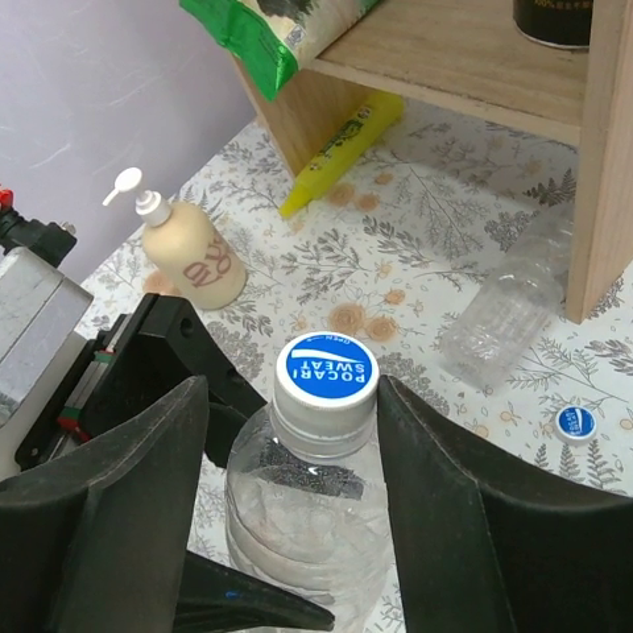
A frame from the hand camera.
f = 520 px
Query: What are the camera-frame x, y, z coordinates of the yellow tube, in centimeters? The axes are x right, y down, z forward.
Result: [10.7, -26.6, 64.4]
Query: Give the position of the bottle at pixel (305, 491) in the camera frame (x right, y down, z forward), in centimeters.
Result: [0.3, 5.2, 16.1]
